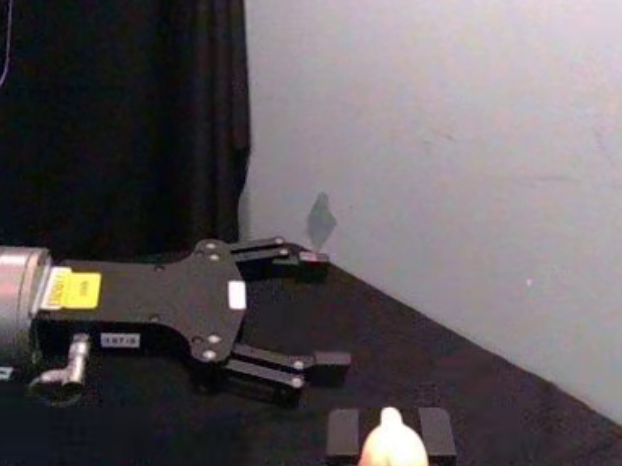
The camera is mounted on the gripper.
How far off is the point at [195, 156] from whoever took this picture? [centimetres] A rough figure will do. 95
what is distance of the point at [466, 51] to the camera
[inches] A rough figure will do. 22
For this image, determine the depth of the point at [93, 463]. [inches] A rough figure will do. 16
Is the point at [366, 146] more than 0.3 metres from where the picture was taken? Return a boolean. true
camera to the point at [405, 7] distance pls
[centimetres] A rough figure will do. 63
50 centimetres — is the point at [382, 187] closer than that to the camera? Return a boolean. false
